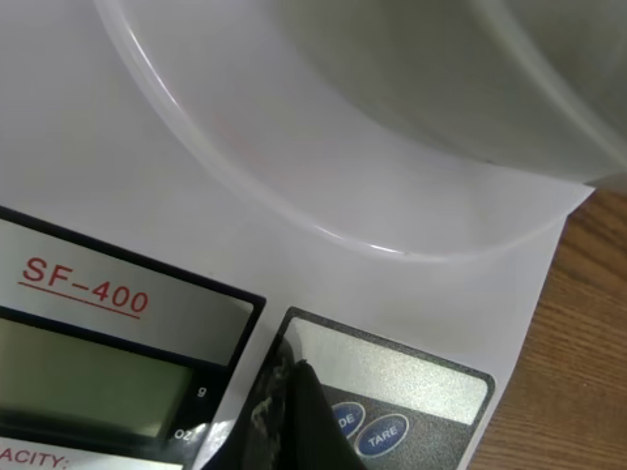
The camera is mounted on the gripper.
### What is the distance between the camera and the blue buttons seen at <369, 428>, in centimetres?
Around 11.0 centimetres.

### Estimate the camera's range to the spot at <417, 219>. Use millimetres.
Close to 106 millimetres.

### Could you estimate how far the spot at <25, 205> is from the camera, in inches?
Looks like 2.9 inches.

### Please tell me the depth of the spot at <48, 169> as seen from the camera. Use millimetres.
Roughly 74 millimetres.

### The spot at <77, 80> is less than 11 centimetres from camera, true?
Yes

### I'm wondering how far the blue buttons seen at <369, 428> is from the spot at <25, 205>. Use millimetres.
93 millimetres or so.

